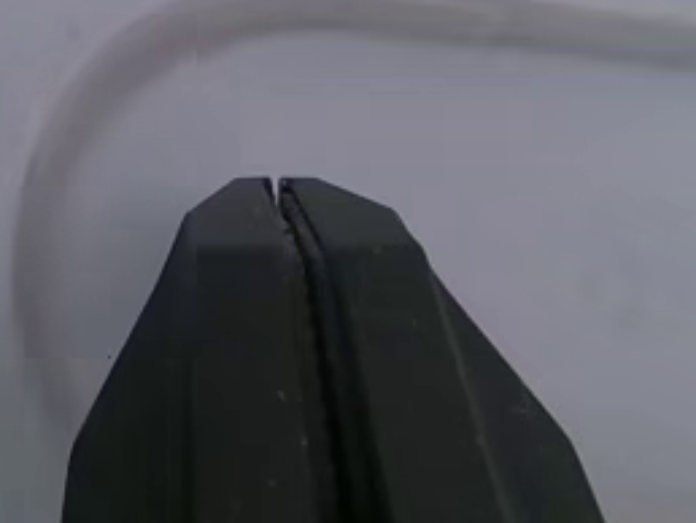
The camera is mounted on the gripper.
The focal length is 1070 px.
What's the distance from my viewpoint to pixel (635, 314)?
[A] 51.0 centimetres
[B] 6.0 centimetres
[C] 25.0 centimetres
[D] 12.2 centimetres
D

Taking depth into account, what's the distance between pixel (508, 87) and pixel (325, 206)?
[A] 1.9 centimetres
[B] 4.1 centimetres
B

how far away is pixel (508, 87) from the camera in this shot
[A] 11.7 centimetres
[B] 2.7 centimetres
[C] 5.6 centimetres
A

